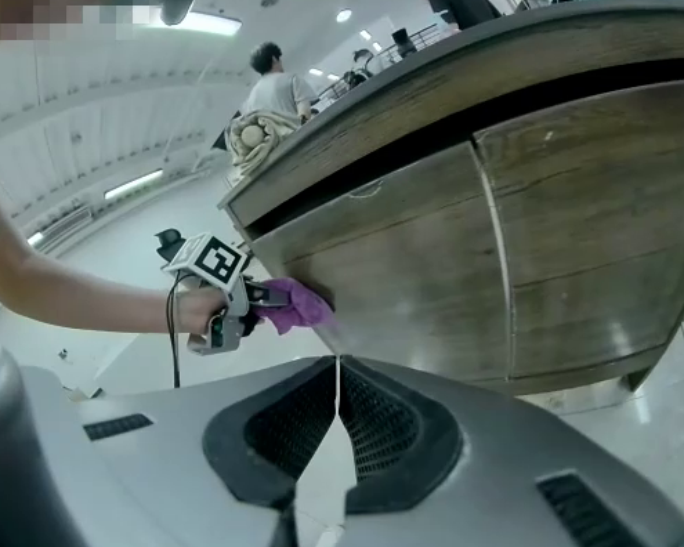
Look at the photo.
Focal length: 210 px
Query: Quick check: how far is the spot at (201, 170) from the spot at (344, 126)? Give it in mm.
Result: My estimate is 5764 millimeters.
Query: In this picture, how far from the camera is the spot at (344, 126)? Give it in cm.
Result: About 19.2 centimeters.
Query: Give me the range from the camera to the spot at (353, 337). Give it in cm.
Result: I'd say 43.0 centimeters.
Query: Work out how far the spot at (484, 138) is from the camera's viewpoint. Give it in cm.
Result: It's about 15.4 centimeters away.
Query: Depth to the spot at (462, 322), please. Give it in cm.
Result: I'd say 30.0 centimeters.
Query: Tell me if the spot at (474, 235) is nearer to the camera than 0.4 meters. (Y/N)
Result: Y
